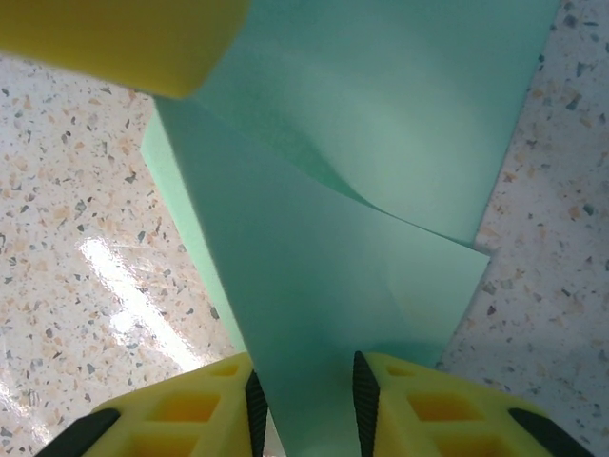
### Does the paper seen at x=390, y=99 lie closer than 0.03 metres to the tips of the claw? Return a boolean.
false

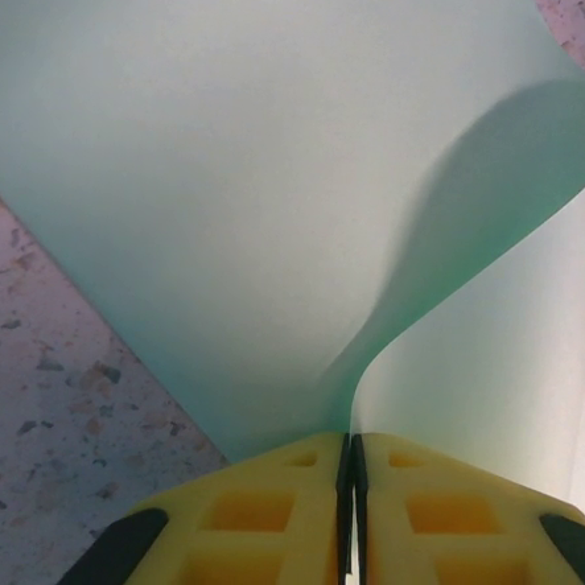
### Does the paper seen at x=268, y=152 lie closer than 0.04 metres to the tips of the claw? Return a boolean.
false

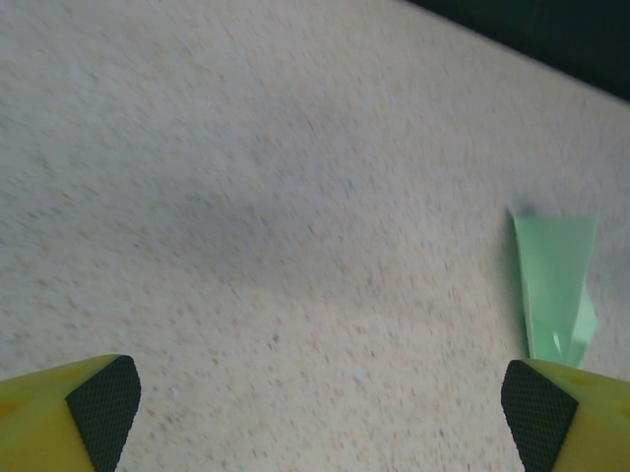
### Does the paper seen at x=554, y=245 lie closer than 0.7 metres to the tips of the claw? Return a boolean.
true

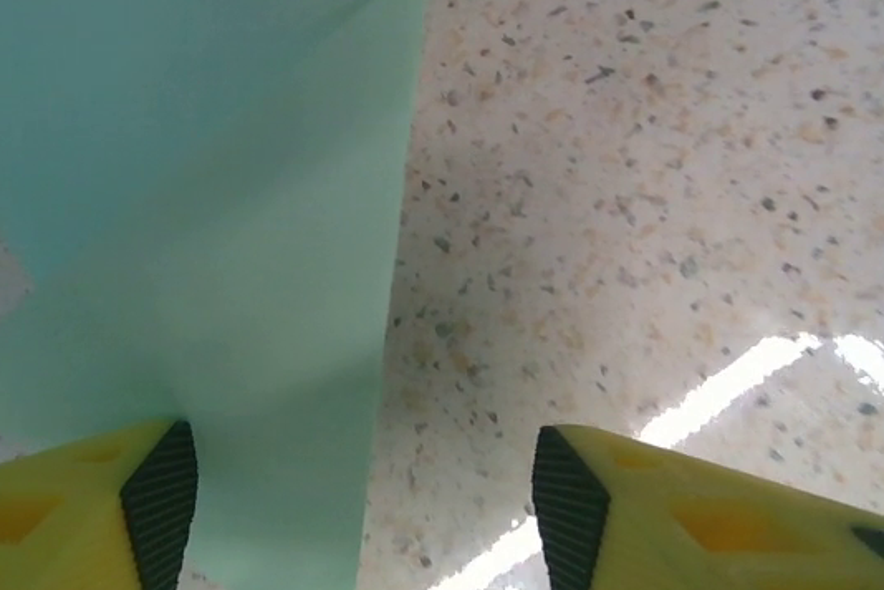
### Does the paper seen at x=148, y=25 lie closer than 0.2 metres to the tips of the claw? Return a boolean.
true

